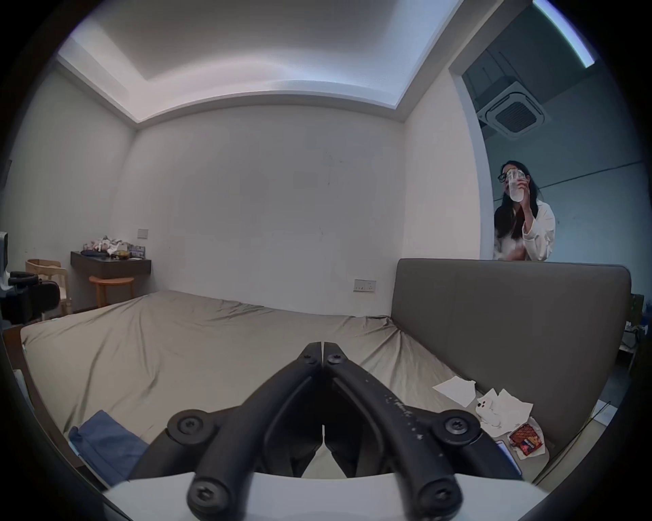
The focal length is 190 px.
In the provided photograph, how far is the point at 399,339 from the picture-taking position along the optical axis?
1033mm

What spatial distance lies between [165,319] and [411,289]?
5.018 feet

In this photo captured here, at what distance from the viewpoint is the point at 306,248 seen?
1.463m

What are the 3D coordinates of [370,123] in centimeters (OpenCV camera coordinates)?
(41.8, -129.2, 148.7)

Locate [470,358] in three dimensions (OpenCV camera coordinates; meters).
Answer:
(0.578, 0.388, 0.566)

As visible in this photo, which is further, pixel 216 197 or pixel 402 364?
pixel 216 197

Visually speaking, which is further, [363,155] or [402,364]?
[363,155]

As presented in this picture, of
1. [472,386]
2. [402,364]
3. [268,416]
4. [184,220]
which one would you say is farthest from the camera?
[184,220]

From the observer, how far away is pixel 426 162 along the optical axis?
3.830ft

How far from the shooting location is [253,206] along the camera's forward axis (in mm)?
1426

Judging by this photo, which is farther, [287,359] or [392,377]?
[287,359]

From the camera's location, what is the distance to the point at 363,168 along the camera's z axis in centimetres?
148.4

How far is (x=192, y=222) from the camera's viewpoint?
1385mm

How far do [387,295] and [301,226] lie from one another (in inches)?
35.15

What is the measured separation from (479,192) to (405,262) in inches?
29.02

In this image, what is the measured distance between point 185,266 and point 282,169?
1173 mm

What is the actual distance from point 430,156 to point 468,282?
0.944 meters

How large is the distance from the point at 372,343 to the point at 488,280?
0.674 meters

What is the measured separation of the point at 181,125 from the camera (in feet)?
4.364

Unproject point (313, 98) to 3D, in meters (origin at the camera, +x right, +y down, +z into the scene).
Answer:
(-0.111, -1.471, 1.339)

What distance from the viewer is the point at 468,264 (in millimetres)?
689

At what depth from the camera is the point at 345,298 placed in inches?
58.69

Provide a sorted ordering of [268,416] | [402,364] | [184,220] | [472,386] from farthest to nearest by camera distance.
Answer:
[184,220], [402,364], [472,386], [268,416]
